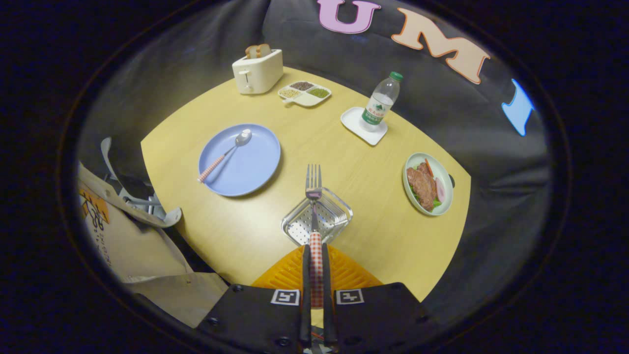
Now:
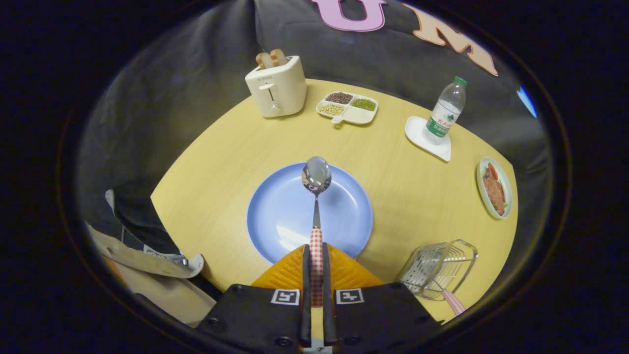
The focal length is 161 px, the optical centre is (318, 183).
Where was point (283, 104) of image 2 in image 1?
[254, 85]
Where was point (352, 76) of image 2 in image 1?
[326, 69]
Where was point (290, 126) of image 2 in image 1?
[255, 102]
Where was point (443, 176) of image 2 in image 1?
[363, 154]
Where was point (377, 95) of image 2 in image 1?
[337, 87]
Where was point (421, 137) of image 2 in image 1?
[356, 123]
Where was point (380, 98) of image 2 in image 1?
[339, 89]
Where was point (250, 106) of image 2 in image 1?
[235, 84]
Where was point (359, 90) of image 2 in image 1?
[324, 81]
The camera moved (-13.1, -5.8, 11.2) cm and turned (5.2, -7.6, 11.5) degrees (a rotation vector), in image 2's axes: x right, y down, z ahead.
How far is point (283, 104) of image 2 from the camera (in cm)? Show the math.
Same point in image 1: (254, 85)
Lens distortion: too large to triangulate
Estimated depth ~ 35.8 cm
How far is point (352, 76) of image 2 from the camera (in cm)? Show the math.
Same point in image 1: (326, 69)
Lens distortion: too large to triangulate
Estimated depth ~ 48.2 cm
